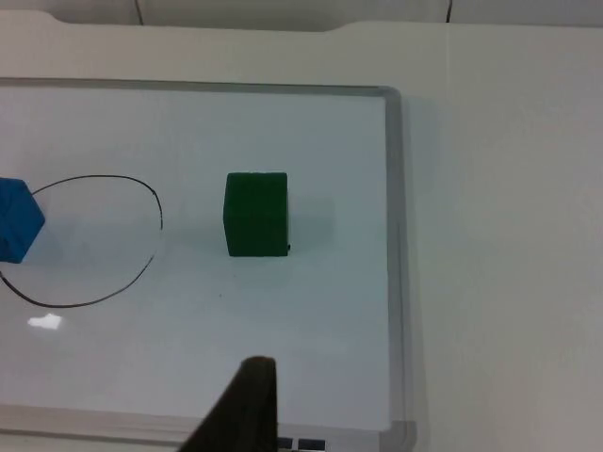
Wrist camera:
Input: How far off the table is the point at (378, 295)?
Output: 0.000 meters.
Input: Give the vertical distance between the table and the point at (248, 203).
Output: 0.057 meters.
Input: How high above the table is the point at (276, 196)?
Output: 0.057 meters.
